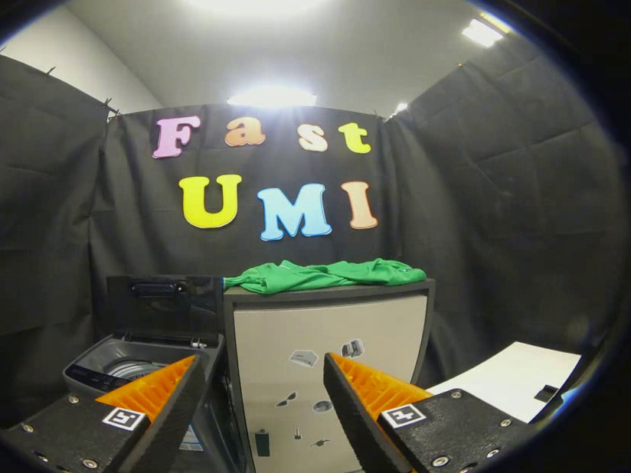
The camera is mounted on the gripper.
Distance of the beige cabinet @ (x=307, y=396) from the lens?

0.412 m

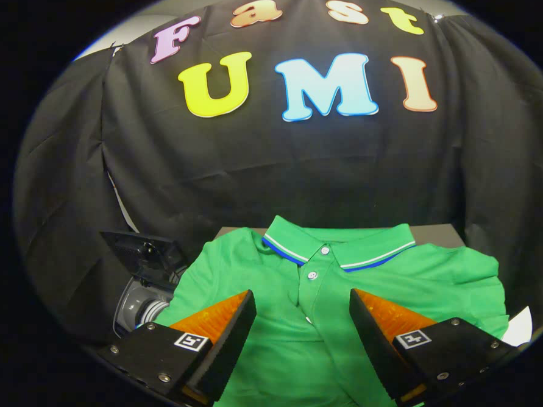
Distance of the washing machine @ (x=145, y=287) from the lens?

0.502 m

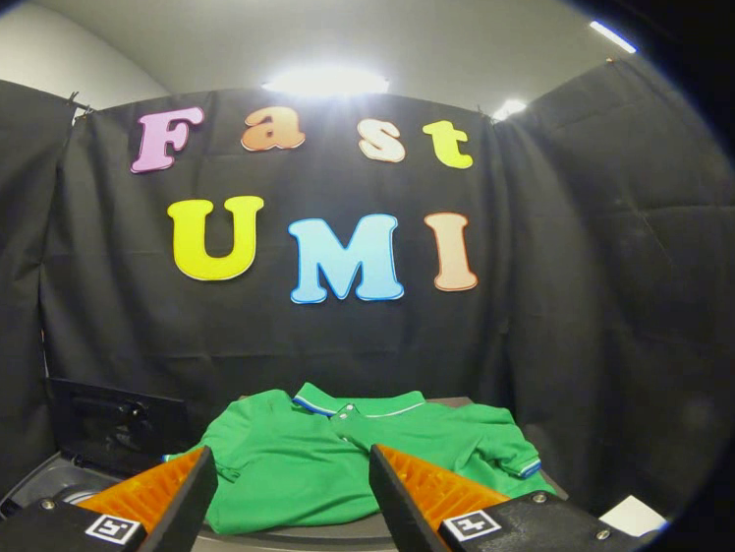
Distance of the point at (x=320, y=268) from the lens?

1.008 m

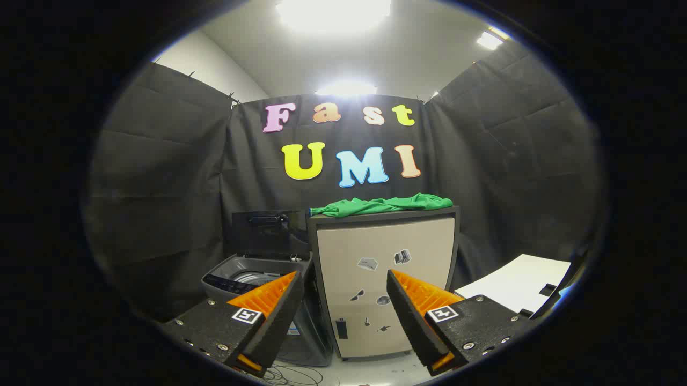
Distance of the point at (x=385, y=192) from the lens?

1.231 m

